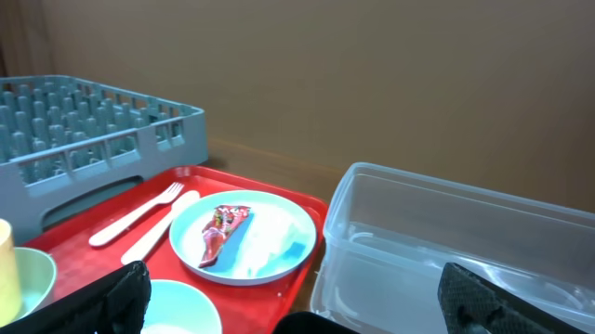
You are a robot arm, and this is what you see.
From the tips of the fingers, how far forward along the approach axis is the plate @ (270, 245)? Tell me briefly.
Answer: Looking down the gripper's axis, the fingertips are behind the plate @ (270, 245) by 23.9 cm.
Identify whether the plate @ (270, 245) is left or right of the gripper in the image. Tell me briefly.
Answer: To grasp the plate @ (270, 245), the jaws have to slide left.
